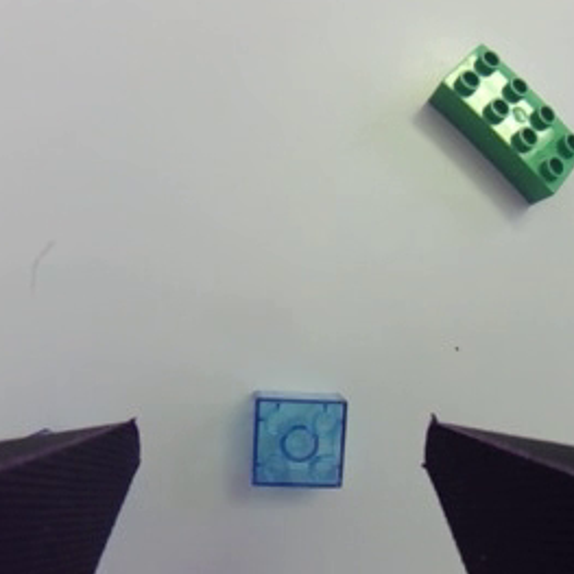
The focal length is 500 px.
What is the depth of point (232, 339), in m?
0.181
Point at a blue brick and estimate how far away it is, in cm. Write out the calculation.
Pixel: (300, 439)
Edge pixels: (254, 439), (343, 444)
Span in pixels = sqrt((343 - 254)^2 + (444 - 439)^2) = 89 px
Real span ≈ 3.0 cm
Distance from the camera = focal length * real span / span in pixels = 500 * 3.0 / 89 = 16.9 cm
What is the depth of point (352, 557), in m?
0.179
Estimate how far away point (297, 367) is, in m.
0.182
